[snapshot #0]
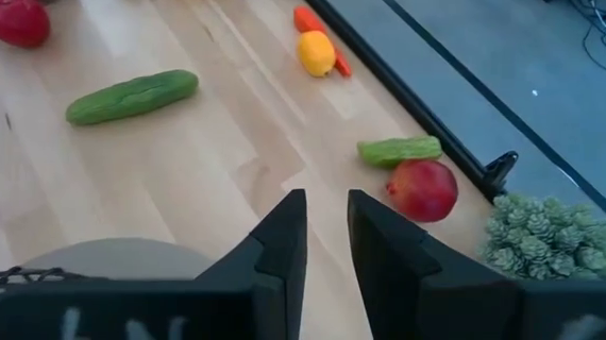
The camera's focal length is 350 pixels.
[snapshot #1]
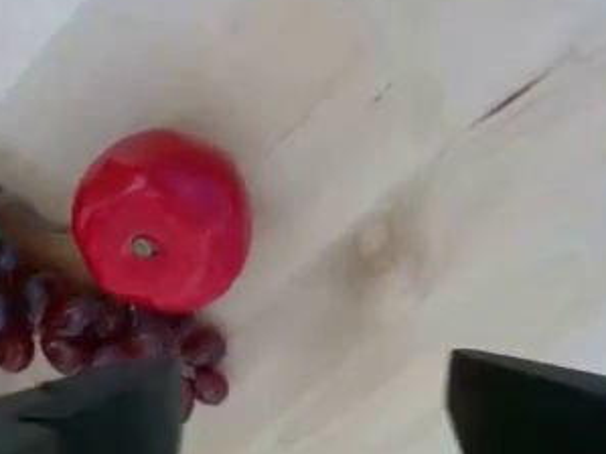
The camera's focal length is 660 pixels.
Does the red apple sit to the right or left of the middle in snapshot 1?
Left.
